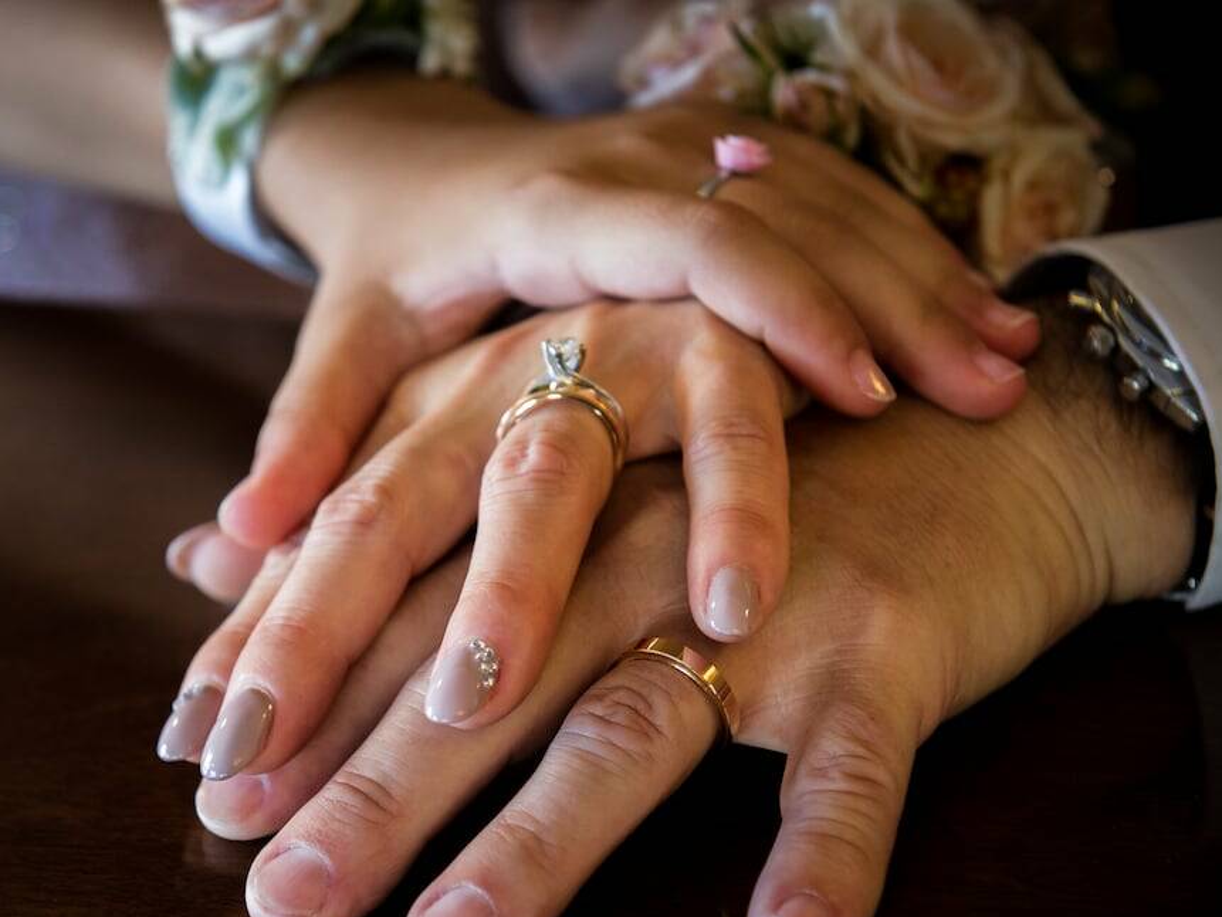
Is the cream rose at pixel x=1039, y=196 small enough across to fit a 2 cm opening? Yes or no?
no

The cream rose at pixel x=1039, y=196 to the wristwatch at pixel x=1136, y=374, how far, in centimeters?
7.5 cm

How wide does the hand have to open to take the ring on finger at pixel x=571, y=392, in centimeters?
2.0 cm

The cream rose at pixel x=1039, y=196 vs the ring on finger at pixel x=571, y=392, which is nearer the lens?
the ring on finger

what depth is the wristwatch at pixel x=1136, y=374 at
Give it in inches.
15.1 in

